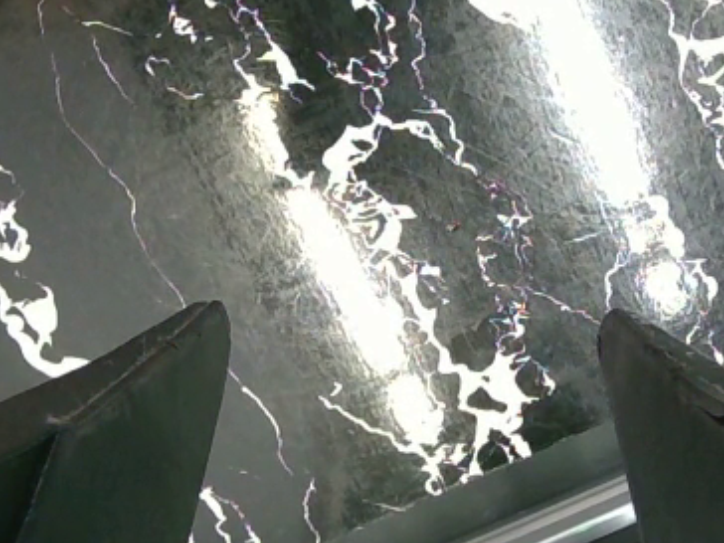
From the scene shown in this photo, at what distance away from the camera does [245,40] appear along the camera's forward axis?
28.1cm

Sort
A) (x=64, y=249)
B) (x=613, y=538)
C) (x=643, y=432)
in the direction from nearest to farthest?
(x=643, y=432)
(x=64, y=249)
(x=613, y=538)

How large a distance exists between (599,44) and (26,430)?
251 millimetres

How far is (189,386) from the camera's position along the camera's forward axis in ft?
0.422

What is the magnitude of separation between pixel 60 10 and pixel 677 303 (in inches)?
10.29

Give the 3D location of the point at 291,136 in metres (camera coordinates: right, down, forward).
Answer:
(-0.026, -0.051, 0.292)

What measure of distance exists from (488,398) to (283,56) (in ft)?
0.525

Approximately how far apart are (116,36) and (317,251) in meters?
0.107

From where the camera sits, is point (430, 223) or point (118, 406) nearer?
point (118, 406)

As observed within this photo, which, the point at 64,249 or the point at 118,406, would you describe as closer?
the point at 118,406

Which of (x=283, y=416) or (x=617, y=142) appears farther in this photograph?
(x=283, y=416)

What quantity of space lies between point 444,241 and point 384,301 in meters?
0.034

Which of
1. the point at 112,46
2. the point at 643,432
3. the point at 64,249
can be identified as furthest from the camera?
the point at 64,249

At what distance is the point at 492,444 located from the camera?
0.331 m

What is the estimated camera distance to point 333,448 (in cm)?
33.1

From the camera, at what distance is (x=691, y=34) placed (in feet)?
0.912

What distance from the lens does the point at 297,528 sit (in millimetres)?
343

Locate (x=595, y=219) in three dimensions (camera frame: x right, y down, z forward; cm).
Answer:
(9.3, -2.0, 30.0)

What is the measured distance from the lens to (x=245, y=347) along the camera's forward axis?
1.041 feet

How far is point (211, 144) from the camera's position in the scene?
293 millimetres

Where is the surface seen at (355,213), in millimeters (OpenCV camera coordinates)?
(-2, -22, 300)

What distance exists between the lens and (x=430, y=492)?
0.338m

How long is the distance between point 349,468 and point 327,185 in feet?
0.399
